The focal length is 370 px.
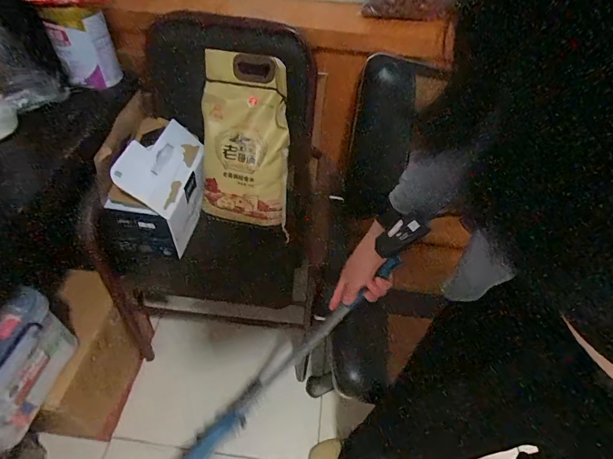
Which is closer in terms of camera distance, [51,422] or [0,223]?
[0,223]

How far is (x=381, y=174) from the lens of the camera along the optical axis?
1.045 metres

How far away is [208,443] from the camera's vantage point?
3.546 ft

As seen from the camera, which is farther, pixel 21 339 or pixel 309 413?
pixel 309 413

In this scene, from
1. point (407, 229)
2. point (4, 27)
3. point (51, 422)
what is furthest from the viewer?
point (51, 422)

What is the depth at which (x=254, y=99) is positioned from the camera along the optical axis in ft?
3.047

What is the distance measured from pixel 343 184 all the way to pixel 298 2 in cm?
52.4

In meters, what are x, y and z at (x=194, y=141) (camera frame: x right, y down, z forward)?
(-0.313, -0.247, 1.021)

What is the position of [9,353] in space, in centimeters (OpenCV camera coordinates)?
(-57.3, 23.8, 71.4)

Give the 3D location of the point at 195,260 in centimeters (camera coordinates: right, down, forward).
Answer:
(-30.4, 8.3, 100.7)

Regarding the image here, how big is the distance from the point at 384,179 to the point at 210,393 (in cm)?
94.7

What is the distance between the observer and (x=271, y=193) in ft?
3.191

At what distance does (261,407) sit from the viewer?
1.205m

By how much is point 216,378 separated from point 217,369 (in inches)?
1.18

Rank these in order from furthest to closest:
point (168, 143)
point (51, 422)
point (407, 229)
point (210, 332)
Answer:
point (210, 332) → point (51, 422) → point (168, 143) → point (407, 229)

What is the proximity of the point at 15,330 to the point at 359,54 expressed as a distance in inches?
38.88

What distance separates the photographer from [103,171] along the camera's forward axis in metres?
0.819

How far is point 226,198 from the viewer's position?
3.165 ft

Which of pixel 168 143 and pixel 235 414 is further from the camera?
pixel 235 414

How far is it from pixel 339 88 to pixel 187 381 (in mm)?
1102

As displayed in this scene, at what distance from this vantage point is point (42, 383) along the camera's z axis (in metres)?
0.826

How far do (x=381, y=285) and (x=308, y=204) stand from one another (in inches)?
20.02

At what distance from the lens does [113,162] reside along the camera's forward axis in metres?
0.816
